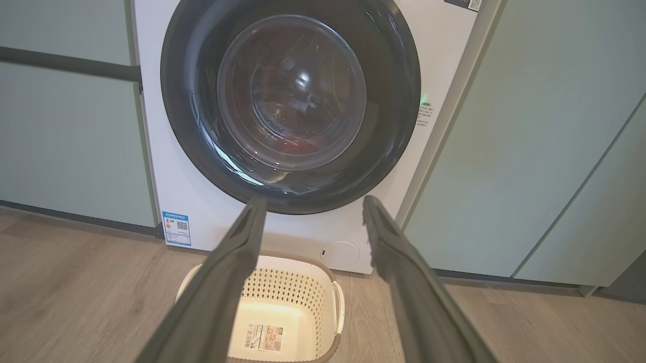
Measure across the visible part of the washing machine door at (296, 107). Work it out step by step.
Actual size ≈ 49.4 cm
Edges: (165, 107), (418, 107)
Size in the image = 418 - 165 = 253 px
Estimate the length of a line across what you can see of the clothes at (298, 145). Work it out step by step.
Actual size ≈ 9.8 cm
Edges: (278, 145), (320, 145)
Size in the image = 320 - 278 = 42 px
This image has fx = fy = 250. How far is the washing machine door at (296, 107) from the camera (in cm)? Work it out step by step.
Distance from the camera = focal length * actual size / size in the image = 250 * 49.4 / 253 = 48.8 cm
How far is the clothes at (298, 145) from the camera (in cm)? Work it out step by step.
Distance from the camera = focal length * actual size / size in the image = 250 * 9.8 / 42 = 58.3 cm
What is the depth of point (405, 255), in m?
0.073
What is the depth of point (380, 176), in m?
0.541
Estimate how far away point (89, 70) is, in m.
0.481
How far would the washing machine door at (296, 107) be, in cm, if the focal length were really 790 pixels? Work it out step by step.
Distance from the camera = focal length * actual size / size in the image = 790 * 49.4 / 253 = 154.3 cm
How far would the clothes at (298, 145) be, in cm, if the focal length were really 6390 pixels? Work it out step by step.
Distance from the camera = focal length * actual size / size in the image = 6390 * 9.8 / 42 = 1491.0 cm
